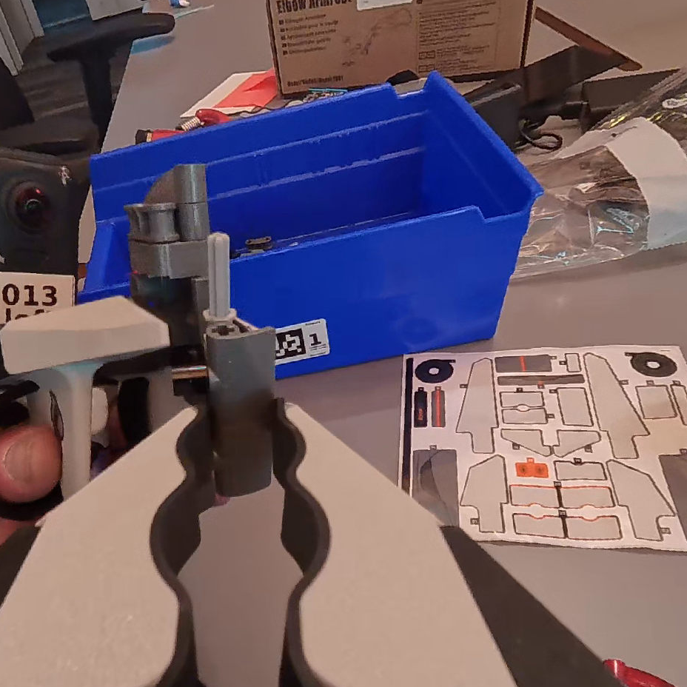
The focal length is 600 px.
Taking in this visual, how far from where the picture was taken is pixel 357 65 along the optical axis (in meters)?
0.799

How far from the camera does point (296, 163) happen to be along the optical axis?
53.1cm

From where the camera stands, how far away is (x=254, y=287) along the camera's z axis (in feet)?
1.169

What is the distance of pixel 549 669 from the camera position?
0.071 metres

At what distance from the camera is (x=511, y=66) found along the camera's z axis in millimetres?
769

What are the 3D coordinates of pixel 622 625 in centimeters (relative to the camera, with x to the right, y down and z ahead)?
(11.9, 12.7, 26.7)

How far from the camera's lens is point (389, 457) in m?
0.353

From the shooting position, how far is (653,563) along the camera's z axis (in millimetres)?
291

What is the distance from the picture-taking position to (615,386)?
38.6 centimetres

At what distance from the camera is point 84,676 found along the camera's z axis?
5.9 centimetres
